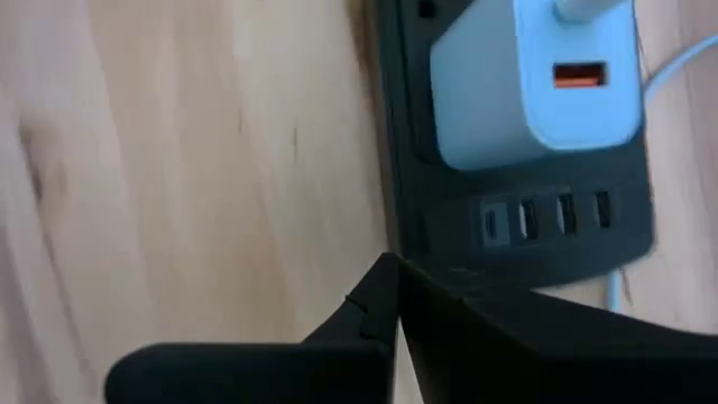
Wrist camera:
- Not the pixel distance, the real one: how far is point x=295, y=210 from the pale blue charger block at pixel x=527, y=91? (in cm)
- 9 centimeters
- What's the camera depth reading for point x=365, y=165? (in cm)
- 14 centimeters
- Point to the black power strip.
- x=516, y=213
